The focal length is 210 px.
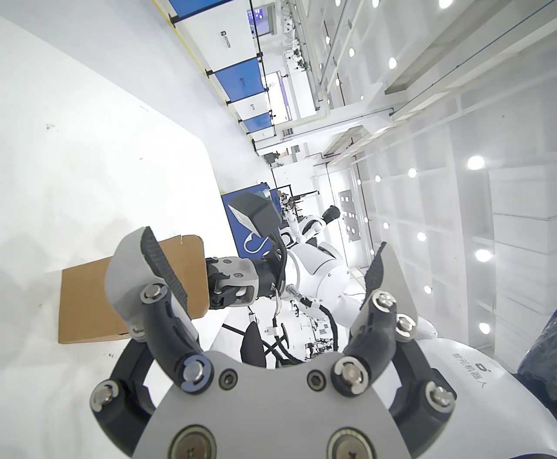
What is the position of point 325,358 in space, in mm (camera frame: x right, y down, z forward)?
(17, 38, 64)

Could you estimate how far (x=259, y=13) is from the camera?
15.822 ft

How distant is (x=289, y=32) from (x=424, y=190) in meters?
5.439

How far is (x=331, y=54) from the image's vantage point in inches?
212.09

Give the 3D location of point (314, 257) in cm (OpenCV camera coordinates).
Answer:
(7.0, 3.5, 33.6)

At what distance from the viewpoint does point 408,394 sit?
0.066 meters

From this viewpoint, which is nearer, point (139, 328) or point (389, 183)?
point (139, 328)

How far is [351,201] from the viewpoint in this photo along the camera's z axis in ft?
23.824

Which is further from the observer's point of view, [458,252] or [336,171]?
[336,171]

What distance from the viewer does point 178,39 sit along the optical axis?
2751 mm

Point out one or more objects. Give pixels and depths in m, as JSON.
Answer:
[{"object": "carton", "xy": [90, 299], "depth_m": 0.206}]

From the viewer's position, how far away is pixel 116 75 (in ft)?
4.579

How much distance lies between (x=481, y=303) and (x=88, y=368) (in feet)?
20.304

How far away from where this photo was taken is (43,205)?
21.6cm

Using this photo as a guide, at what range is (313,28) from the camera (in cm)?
555.3

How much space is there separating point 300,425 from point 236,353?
251.9 centimetres

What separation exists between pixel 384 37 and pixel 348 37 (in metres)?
1.005

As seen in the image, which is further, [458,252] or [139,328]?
[458,252]
